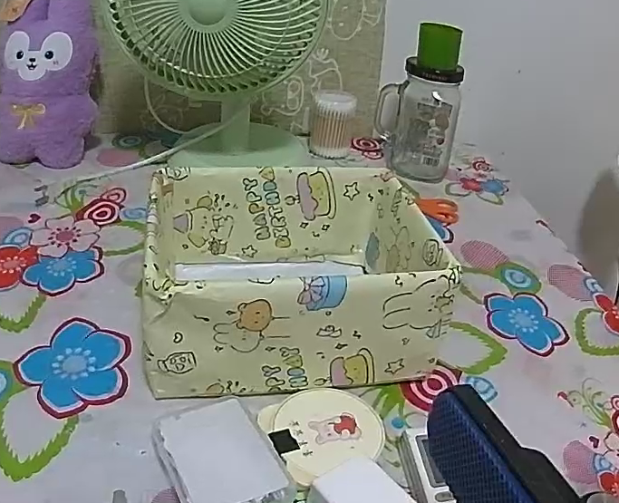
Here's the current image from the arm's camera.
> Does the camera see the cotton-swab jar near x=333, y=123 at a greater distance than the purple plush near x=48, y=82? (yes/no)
Yes
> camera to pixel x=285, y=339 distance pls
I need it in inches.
13.2
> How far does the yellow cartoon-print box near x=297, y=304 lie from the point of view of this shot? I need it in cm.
32.1
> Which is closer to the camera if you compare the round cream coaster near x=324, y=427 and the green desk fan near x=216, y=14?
round cream coaster
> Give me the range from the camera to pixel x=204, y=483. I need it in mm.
269
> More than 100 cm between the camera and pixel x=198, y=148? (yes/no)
No
